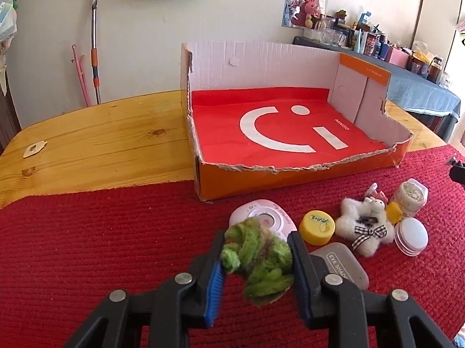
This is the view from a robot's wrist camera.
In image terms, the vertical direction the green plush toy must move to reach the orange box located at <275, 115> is up.
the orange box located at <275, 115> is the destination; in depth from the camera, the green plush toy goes farther
